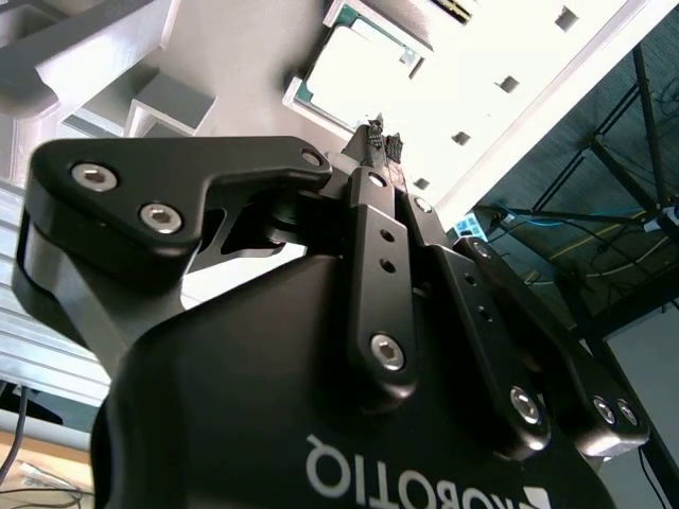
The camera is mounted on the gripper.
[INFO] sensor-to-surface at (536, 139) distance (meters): 0.259
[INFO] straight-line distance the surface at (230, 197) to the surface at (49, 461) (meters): 1.077
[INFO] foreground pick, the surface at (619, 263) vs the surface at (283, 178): surface at (283, 178)
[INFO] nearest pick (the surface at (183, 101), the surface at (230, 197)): surface at (230, 197)
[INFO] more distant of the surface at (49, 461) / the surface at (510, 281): surface at (49, 461)
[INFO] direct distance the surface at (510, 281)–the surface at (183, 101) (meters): 0.195
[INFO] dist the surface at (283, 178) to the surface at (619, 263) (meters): 1.561
